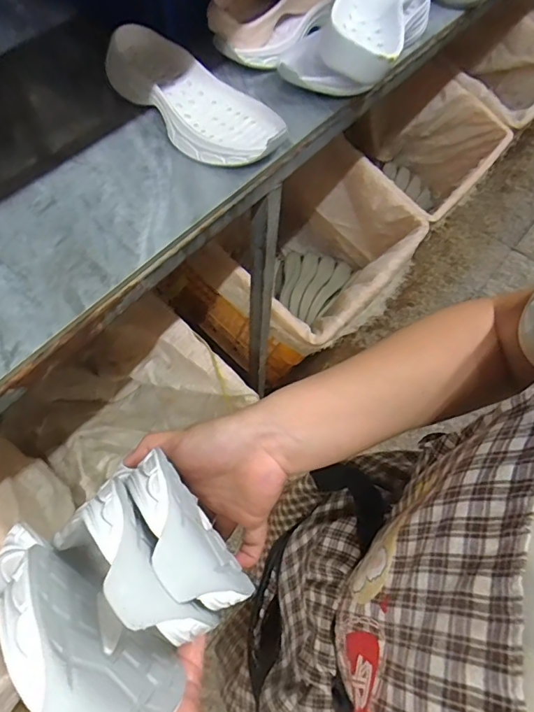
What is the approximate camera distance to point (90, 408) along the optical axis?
3.755 ft

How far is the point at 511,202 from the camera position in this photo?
195.1cm

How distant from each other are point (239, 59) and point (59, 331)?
46.5cm

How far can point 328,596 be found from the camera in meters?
0.36

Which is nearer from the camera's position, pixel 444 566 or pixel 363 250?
pixel 444 566

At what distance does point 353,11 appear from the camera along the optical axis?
0.64 metres

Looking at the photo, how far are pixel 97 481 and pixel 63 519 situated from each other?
0.11 metres

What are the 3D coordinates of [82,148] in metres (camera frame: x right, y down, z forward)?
(-0.230, -0.258, 0.596)

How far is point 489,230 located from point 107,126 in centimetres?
168.0

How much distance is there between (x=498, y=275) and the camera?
1766 mm

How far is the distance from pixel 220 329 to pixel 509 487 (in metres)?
1.15

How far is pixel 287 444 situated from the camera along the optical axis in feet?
1.07

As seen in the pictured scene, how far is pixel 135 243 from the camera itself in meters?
0.53

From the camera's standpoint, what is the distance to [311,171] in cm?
121.9

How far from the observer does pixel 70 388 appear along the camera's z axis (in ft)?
3.63

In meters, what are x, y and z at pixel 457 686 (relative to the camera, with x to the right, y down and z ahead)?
(0.069, 0.119, 0.173)

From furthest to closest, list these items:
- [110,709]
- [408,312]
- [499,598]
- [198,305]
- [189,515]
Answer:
1. [408,312]
2. [198,305]
3. [189,515]
4. [110,709]
5. [499,598]

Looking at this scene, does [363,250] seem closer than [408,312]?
Yes

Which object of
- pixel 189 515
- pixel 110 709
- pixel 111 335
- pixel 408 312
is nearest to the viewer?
pixel 110 709

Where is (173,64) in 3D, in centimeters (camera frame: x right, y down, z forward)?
(-12.0, -37.4, 61.6)

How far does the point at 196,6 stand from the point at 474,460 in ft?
2.26

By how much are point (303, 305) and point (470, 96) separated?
2.550 feet

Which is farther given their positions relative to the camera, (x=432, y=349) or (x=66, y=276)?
(x=66, y=276)
